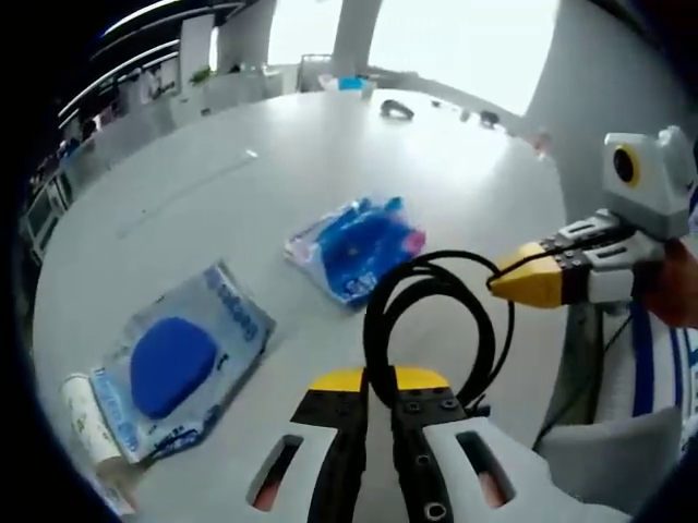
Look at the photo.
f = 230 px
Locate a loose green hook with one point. I can't tell, because I don't see any loose green hook.
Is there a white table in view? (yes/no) yes
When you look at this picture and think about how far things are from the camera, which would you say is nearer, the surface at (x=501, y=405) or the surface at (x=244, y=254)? the surface at (x=501, y=405)
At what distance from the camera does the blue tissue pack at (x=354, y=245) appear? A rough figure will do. about 232 millimetres
